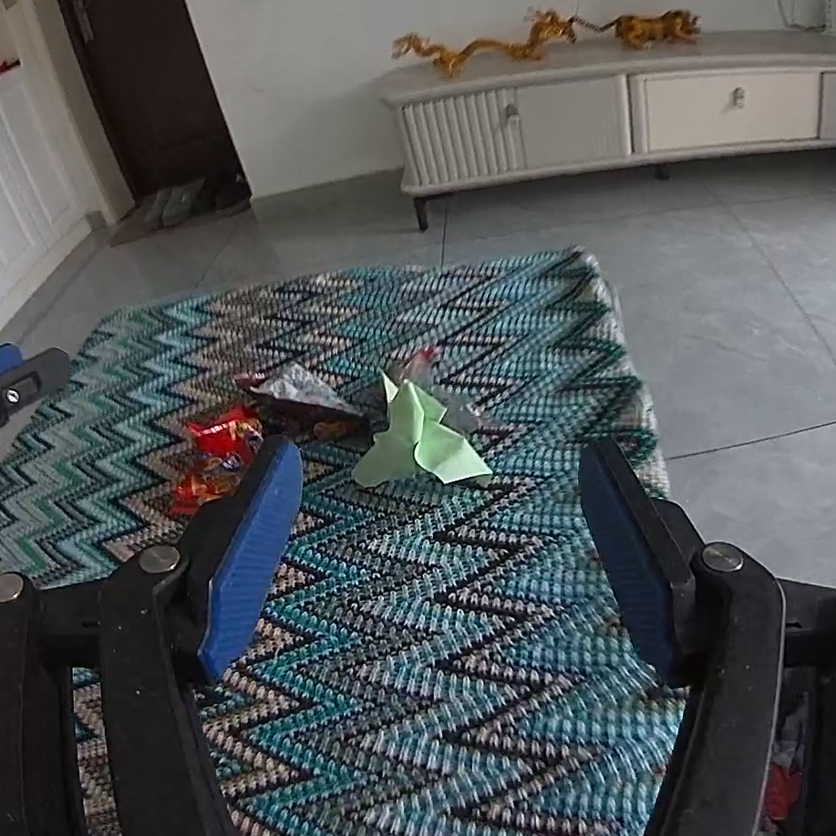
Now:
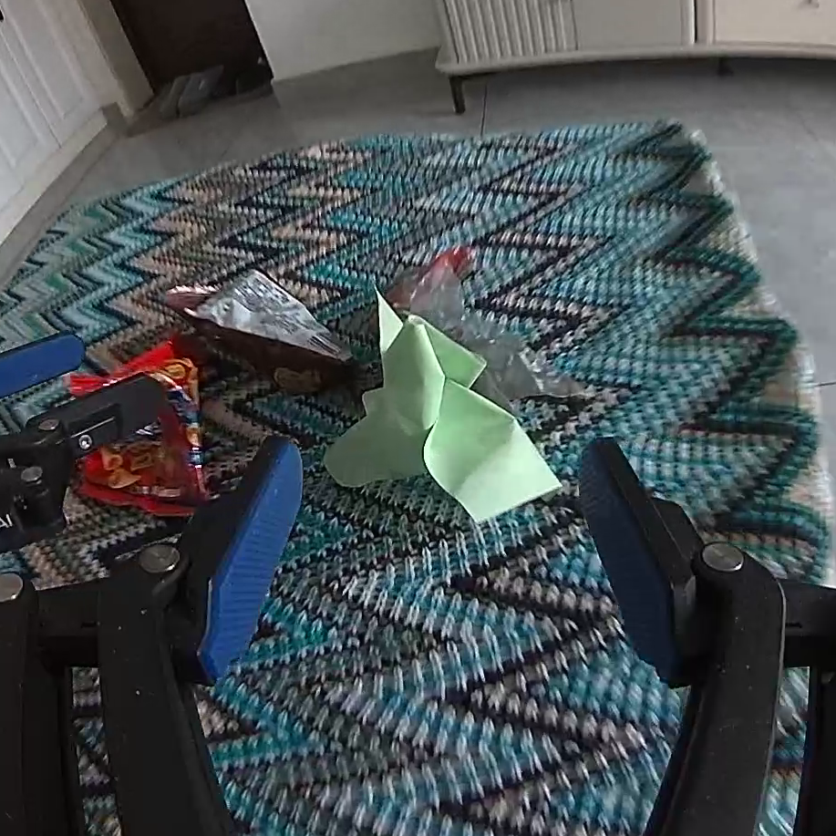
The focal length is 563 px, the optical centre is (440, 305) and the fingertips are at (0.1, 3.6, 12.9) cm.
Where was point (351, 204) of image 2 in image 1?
[352, 319]
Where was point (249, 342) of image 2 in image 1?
[297, 407]
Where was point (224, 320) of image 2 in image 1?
[280, 393]
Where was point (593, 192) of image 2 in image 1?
[516, 306]
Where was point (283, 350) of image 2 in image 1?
[321, 411]
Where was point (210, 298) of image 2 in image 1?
[266, 380]
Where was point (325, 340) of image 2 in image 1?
[347, 405]
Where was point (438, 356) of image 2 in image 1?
[420, 402]
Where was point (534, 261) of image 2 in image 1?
[477, 352]
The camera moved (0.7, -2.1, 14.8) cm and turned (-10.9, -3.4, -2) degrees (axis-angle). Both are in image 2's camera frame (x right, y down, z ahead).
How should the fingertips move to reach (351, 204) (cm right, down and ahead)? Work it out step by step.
Same point in image 1: (352, 319)
Lens distortion: small
Corrected for the turn = (352, 319) rotated by (10.9, 3.4, 2) degrees = (387, 209)
Parallax in x = 387 - 351 = 36 px
Pixels from centre = 387 - 440 = -53 px
Depth = (focal length * move right - pixels from centre * move ahead) / parallax = (563 * 0.7 - (-53) * 14.8) / 36 = (394.1 - (-784.4)) / 36 = 1178.5 / 36 = 32.7 cm
Right of the camera: about -5.3 cm
Down from the camera: about -6.0 cm
From the fingertips = (right, down, depth) - fingertips = (-5.3, -6.0, 32.7) - (0.1, 3.6, 12.9) = (-5.4, -9.6, 19.8) cm
Would closing now pinch that exact spot? no
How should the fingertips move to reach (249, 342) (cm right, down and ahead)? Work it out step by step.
Same point in image 1: (297, 407)
Lens distortion: small
Corrected for the turn = (297, 407) rotated by (10.9, 3.4, 2) degrees = (333, 294)
Parallax in x = 333 - 249 = 84 px
Pixels from centre = 333 - 440 = -107 px
Depth = (focal length * move right - pixels from centre * move ahead) / parallax = (563 * 0.7 - (-107) * 14.8) / 84 = (394.1 - (-1583.6)) / 84 = 1977.7 / 84 = 23.5 cm
Right of the camera: about -8.3 cm
Down from the camera: about 1.6 cm
From the fingertips = (right, down, depth) - fingertips = (-8.3, 1.6, 23.5) - (0.1, 3.6, 12.9) = (-8.4, -2.0, 10.6) cm
Would closing now pinch that exact spot? no
